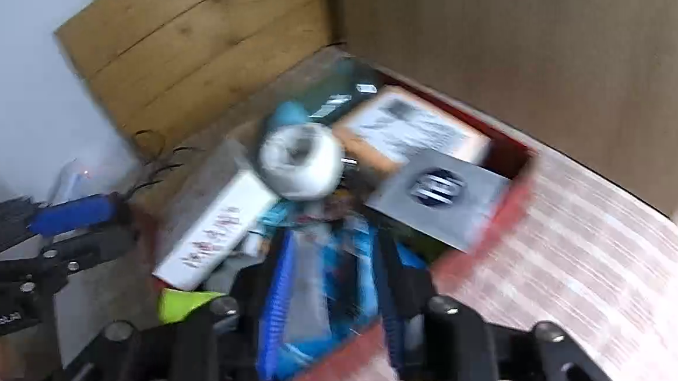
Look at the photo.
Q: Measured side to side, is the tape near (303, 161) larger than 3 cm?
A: yes
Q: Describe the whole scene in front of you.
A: A red container packed with assorted items, including boxes, a round white object and blue plastic-looking packaging, sits beside a checked cloth or surface. Wooden panels and a pale wall are behind it, and dark gripper fingers with blue parts reach in from the bottom. The picture is somewhat blurred.
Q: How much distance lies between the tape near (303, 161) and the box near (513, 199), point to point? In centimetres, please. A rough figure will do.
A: 16 cm
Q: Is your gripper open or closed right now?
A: Open
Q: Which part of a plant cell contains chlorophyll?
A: The chloroplast
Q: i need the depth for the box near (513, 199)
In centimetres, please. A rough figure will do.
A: 24 cm
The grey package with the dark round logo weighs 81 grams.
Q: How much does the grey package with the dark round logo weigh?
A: The grey package with the dark round logo weighs 81 grams.
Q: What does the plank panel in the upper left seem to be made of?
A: Wood
